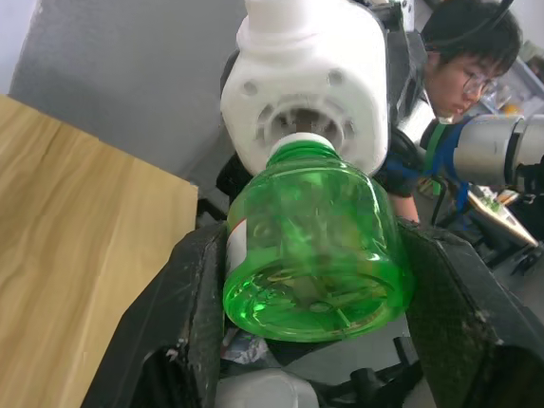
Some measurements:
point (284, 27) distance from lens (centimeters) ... 10.3
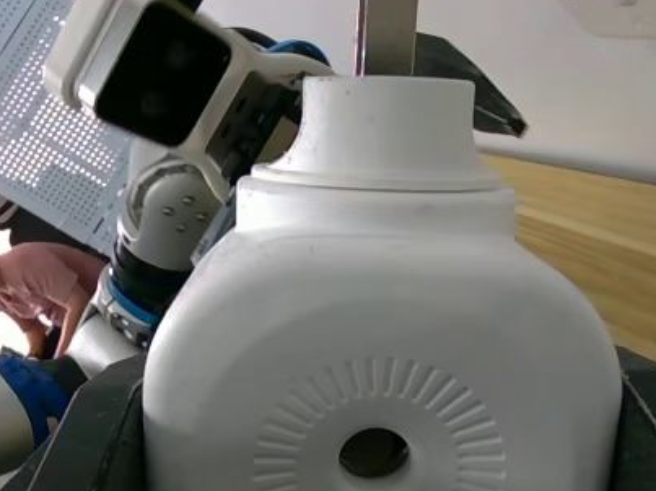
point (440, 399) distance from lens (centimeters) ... 7.3
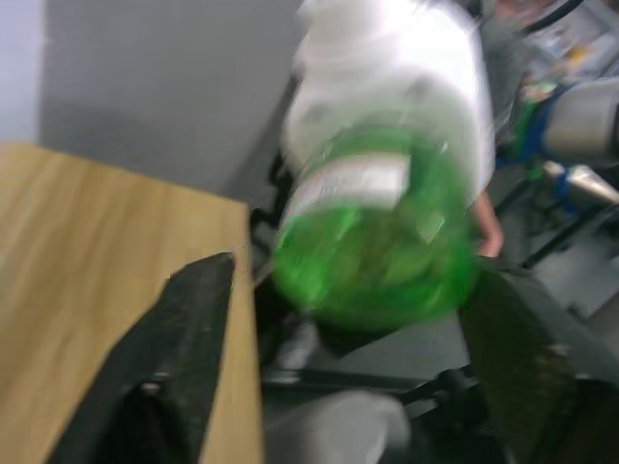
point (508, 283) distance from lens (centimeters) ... 7.3
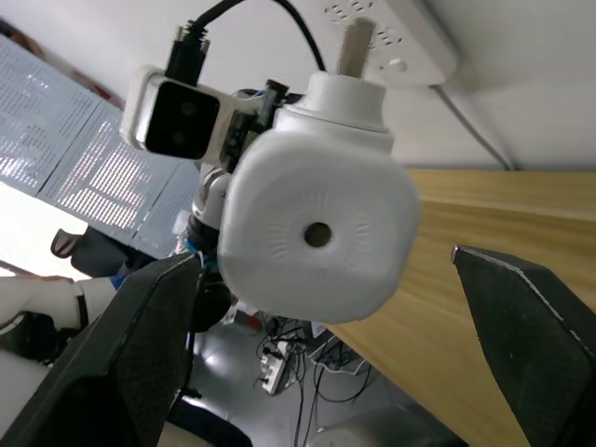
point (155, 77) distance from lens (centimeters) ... 19.0
